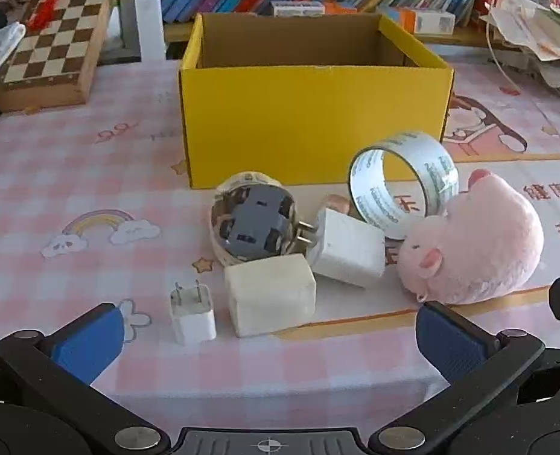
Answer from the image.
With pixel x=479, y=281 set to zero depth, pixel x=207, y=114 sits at eight centimetres.
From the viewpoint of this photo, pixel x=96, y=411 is seven centimetres away.
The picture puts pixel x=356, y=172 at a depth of thirty-six centimetres.
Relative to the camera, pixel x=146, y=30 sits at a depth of sixty-four centimetres.
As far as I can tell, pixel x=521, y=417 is six centimetres from the camera.
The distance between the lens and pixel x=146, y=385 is twenty-five centimetres.
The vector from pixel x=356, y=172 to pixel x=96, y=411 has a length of thirty-two centimetres.
